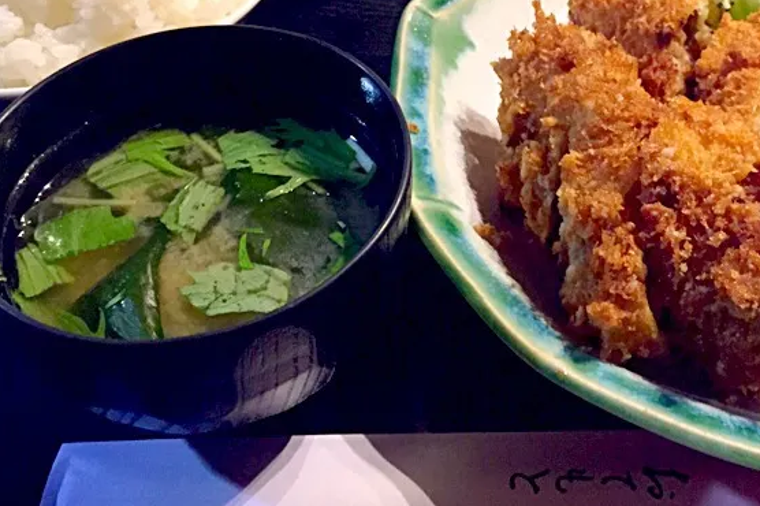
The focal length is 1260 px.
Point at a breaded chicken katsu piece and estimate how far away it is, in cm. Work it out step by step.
Position in the image: (580, 171)
Opposite edges: (536, 4), (621, 360)
Apparent span = sqrt((621 - 536)^2 + (360 - 4)^2) = 366 px
True span ≈ 9.4 cm
Depth = focal length * true span / apparent span = 1260 * 9.4 / 366 = 32.4 cm
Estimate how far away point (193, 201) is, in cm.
31.6
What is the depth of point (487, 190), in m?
0.353
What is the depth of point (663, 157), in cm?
30.9
